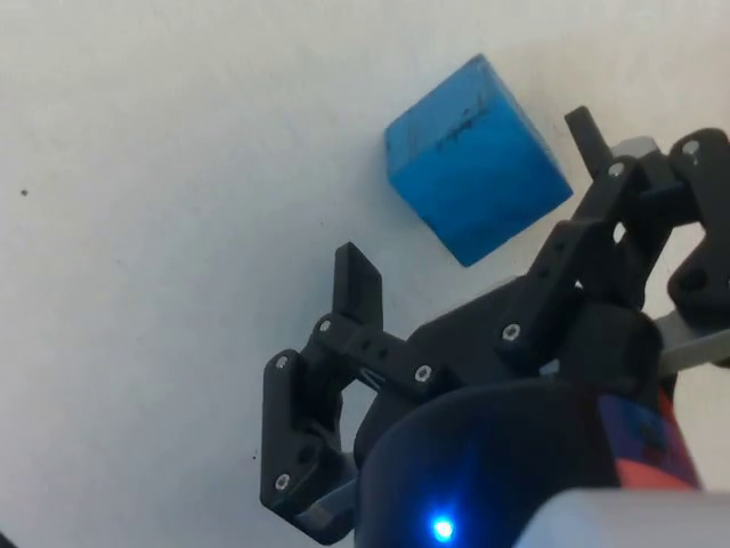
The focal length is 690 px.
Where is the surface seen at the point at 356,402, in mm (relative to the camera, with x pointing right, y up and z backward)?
(-6, -62, -372)

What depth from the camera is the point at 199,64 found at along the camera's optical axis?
0.907 ft

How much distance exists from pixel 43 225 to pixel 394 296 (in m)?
0.164

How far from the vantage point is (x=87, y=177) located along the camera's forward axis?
0.998 ft

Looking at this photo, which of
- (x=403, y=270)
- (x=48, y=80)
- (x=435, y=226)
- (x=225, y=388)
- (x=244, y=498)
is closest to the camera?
(x=435, y=226)

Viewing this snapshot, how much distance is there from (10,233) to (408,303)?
0.187m

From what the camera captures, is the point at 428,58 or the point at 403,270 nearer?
the point at 428,58

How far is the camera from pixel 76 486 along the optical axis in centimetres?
41.4

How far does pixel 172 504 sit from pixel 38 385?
109 millimetres

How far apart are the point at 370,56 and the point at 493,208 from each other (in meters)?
0.079

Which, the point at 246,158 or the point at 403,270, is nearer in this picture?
the point at 246,158

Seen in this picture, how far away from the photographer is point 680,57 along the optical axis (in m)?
0.270

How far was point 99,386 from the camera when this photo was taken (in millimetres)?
370

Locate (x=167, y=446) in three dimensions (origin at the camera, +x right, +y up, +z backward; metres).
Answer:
(-0.113, -0.091, -0.394)

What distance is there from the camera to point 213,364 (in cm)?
36.1

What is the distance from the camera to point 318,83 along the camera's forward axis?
0.279 m

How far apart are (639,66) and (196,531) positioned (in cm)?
35.7

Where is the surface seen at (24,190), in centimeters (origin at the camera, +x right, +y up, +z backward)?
(-15.1, 4.2, -30.8)

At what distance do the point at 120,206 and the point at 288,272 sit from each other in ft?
0.263

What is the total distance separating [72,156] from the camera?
0.299m

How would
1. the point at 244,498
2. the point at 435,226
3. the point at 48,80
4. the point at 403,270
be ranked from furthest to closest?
1. the point at 244,498
2. the point at 403,270
3. the point at 48,80
4. the point at 435,226

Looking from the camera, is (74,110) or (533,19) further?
(74,110)

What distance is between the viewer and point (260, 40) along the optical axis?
27.0cm
